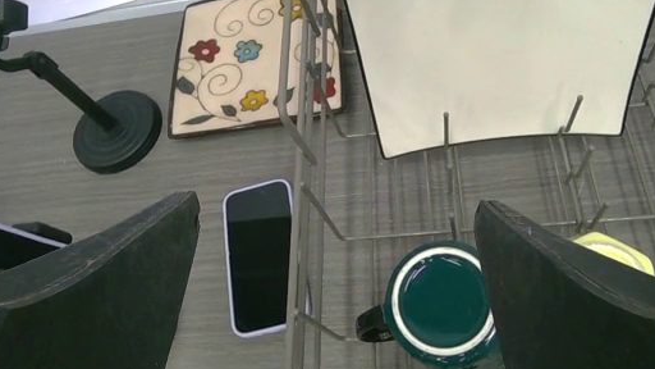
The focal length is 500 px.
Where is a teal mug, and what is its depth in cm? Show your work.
Position in the image: (434, 310)
Endpoints: (410, 252), (433, 368)
Size in pixels = sqrt((433 - 410)^2 + (368 - 252)^2) = 118 px
Physical size: about 7.4 cm
Depth = focal length * physical size / size in pixels = 500 * 7.4 / 118 = 31.4 cm
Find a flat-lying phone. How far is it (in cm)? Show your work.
Position in the image: (257, 209)
Endpoints: (256, 184), (263, 333)
Size in pixels = sqrt((263 - 256)^2 + (333 - 184)^2) = 149 px
Physical size: about 15.0 cm
Depth = focal length * physical size / size in pixels = 500 * 15.0 / 149 = 50.3 cm
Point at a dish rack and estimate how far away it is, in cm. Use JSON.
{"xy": [650, 186], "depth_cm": 45.2}
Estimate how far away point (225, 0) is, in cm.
66.5
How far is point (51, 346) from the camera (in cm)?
7.7
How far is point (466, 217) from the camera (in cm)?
47.7
